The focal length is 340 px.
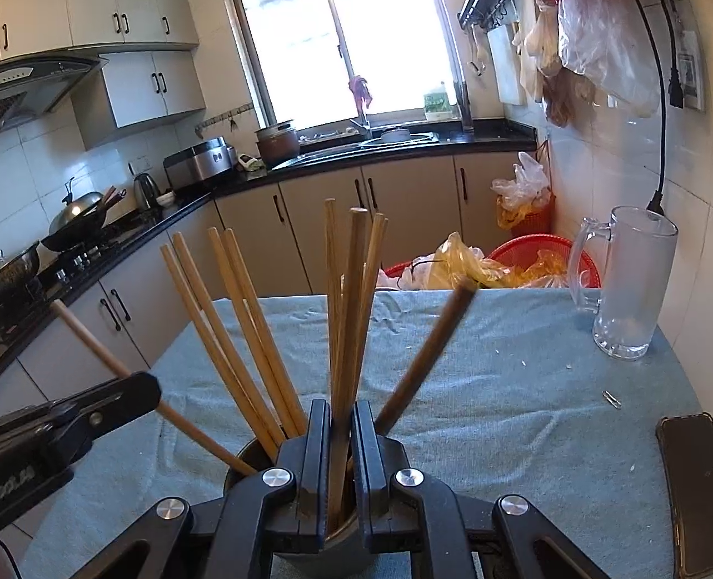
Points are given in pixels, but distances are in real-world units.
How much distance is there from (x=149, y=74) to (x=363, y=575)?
2037 mm

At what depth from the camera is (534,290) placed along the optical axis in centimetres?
42.7

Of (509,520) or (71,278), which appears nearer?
(509,520)

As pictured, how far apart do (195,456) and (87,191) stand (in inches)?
65.47

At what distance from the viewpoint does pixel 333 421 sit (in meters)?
0.122

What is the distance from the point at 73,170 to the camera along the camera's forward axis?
1.161 metres

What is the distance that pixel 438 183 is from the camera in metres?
1.270

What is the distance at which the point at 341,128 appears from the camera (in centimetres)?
180.3

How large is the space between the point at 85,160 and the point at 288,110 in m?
1.180

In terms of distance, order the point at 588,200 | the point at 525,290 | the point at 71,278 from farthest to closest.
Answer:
1. the point at 71,278
2. the point at 588,200
3. the point at 525,290

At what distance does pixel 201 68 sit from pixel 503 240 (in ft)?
6.406

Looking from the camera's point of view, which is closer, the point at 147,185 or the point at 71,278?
the point at 71,278

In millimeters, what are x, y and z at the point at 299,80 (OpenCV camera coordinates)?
(-309, -1233, 1706)

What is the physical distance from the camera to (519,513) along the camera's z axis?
0.193 feet

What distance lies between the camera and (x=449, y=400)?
0.304 m

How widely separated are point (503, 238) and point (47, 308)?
1.651 meters

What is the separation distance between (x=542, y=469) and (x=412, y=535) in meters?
0.228

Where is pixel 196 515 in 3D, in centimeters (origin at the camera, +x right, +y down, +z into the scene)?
(-3.7, 5.1, 5.9)

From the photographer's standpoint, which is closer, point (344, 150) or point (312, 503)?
point (312, 503)

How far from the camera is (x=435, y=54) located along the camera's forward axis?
1480 millimetres

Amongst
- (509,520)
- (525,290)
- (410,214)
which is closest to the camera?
(509,520)

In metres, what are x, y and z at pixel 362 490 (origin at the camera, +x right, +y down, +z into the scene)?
(0.002, 0.049, 0.073)

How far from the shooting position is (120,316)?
3.125 ft
